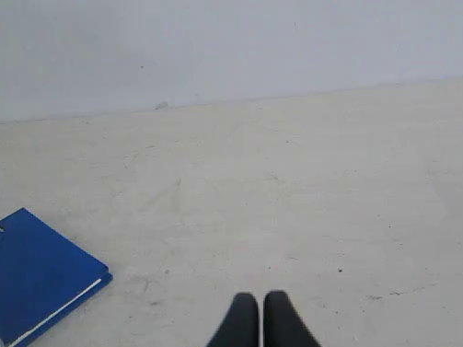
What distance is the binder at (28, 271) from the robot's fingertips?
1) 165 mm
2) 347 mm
2
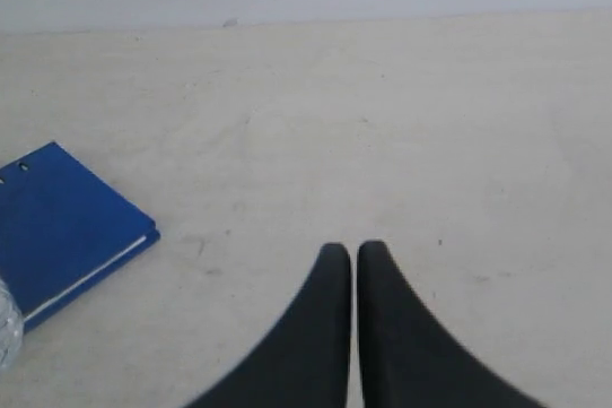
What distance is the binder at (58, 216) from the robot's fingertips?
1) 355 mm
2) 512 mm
1
